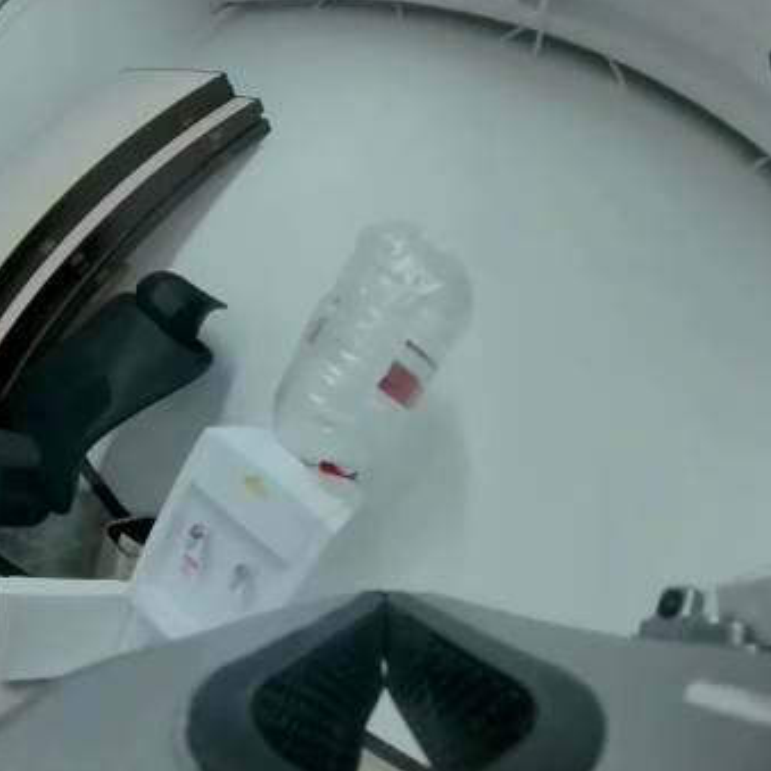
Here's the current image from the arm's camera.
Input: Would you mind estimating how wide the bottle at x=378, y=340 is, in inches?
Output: 9.8 in
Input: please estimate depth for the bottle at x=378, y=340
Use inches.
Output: 21.8 in
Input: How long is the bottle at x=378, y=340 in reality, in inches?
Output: 17.2 in
